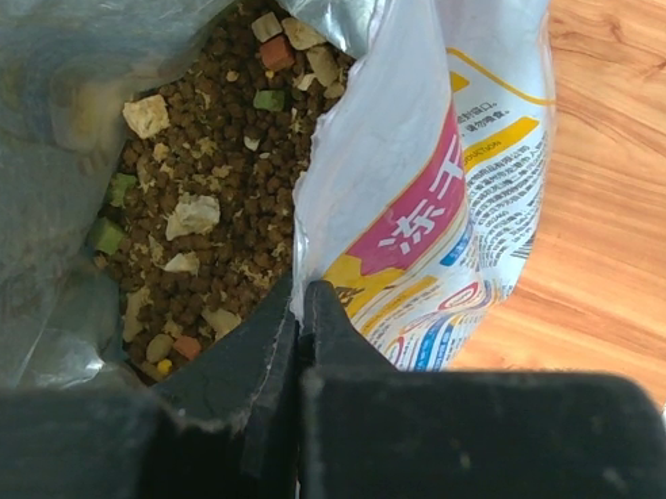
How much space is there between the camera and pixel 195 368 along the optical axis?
8.8cm

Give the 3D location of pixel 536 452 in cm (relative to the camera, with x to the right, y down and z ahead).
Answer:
(1.1, 1.1, 3.2)

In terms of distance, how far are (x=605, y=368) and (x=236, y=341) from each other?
0.39m

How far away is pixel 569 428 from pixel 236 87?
280mm

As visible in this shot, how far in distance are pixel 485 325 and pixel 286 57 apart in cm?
24.0

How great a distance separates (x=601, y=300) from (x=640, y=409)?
41.3 centimetres

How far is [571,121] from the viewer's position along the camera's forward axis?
1.242 ft

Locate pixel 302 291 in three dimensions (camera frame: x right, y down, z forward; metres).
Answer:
(-0.007, 0.009, 0.126)

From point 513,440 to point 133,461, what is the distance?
0.072 ft

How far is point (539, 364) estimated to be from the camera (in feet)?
1.39

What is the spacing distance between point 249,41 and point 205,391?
0.24 meters

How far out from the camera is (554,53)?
36.8 cm

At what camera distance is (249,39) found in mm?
288

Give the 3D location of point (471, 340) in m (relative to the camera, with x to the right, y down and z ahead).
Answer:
(0.099, 0.064, 0.420)

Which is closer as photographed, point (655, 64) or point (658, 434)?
point (658, 434)

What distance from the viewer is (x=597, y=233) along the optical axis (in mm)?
397

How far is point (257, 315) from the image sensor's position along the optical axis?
0.11 meters

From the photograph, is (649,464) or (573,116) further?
(573,116)

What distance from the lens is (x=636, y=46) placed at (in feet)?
1.20

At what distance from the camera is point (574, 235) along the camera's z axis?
1.307 feet

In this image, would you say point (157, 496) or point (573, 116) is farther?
point (573, 116)
